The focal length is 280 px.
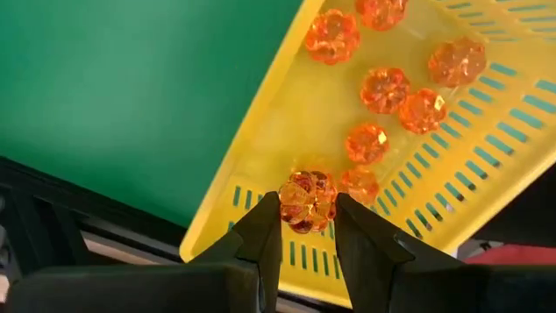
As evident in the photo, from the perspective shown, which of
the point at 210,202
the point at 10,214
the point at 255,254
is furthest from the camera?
the point at 10,214

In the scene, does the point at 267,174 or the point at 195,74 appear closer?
the point at 195,74

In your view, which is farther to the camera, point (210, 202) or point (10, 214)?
point (10, 214)

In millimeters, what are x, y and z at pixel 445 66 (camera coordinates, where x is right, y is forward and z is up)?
(73, 121, 39)

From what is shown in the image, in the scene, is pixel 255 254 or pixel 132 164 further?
pixel 132 164

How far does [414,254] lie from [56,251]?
0.143 meters

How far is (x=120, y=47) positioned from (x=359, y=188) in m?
0.118

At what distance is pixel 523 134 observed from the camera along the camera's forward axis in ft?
0.373

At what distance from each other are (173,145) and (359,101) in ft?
0.281

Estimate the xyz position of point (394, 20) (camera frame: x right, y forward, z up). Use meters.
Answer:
(0.044, 0.106, 0.051)

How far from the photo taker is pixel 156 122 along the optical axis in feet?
0.393

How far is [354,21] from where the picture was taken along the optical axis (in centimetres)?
10.4

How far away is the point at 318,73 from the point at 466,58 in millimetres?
64

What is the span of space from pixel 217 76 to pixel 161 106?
26 millimetres

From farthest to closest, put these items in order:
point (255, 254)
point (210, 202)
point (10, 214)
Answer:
point (10, 214) > point (210, 202) > point (255, 254)

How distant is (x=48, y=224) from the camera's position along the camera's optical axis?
124 millimetres

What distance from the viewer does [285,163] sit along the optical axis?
13.4cm

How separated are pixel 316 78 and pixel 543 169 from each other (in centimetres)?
9.5

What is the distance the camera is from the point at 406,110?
0.125 m

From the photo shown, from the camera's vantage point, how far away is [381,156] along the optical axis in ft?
0.428

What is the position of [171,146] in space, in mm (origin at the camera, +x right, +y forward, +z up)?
(-47, 127, 4)

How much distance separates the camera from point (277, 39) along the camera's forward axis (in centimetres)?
11.0

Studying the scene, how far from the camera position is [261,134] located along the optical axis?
0.125 meters
